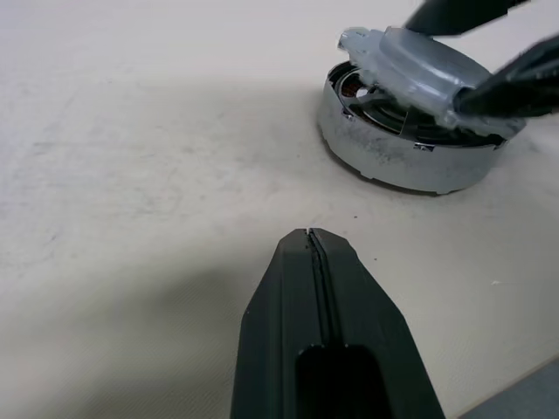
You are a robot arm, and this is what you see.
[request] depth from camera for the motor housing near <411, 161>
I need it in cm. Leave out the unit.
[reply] 12.7
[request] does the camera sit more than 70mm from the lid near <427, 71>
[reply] Yes
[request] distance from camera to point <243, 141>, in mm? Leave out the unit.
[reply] 150
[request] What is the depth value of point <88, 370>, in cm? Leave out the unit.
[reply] 8.2
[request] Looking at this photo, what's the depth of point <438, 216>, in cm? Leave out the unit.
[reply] 13.3
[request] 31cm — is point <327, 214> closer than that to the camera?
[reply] Yes
